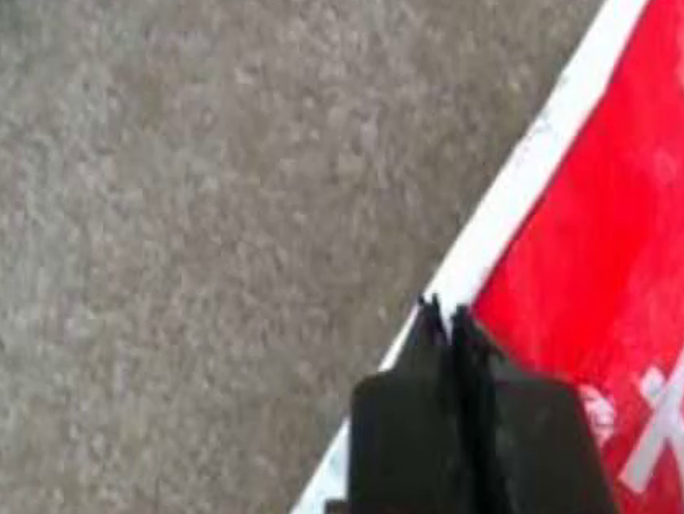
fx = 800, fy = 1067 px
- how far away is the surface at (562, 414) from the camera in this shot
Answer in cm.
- About 11.1 cm
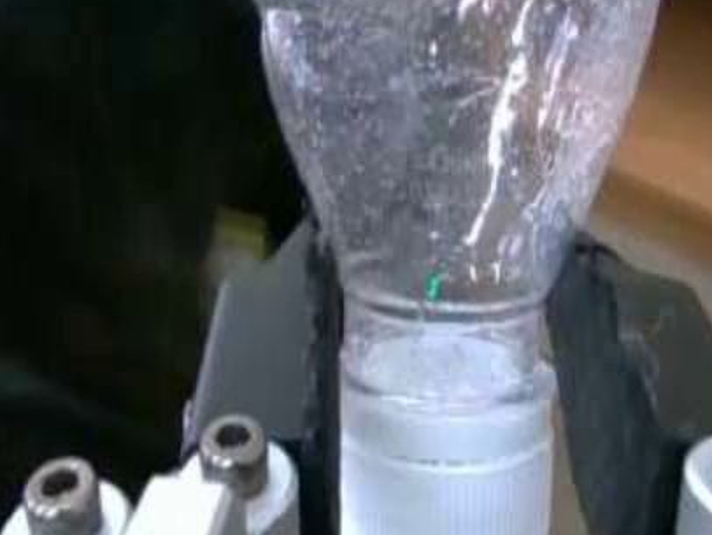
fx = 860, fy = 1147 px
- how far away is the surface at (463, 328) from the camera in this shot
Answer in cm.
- About 11.5 cm
